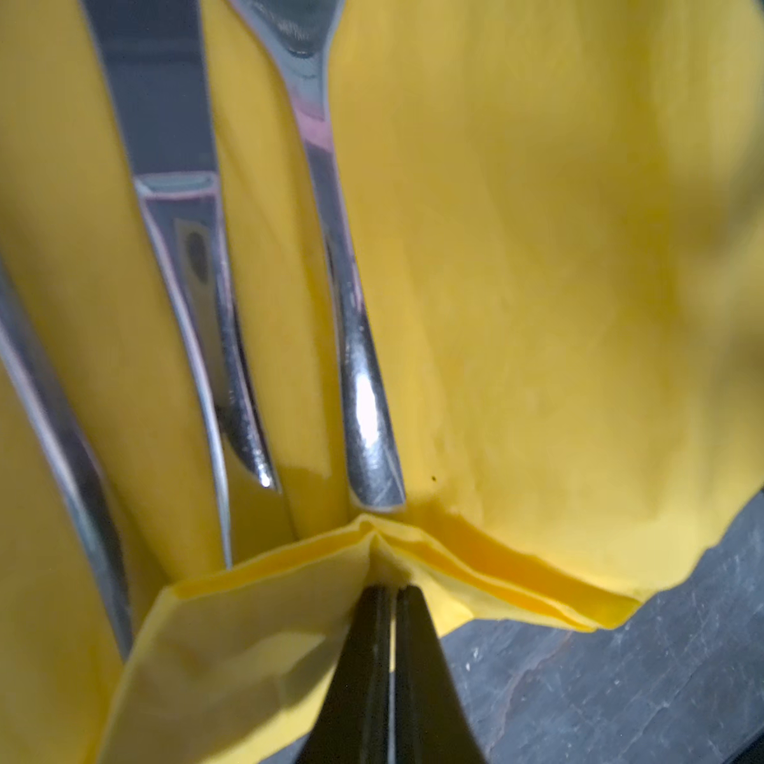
If the camera turned away from the knife near x=147, y=33 by mistake, from which edge of the view would the knife near x=147, y=33 leave, right or left? Left
When adding a border on one side to centre the thin yellow paper napkin near x=567, y=226, which side is left without a border, left or right? Left
In the picture, is moving to the knife near x=147, y=33 from the centre a move away from or towards the right edge? Away from
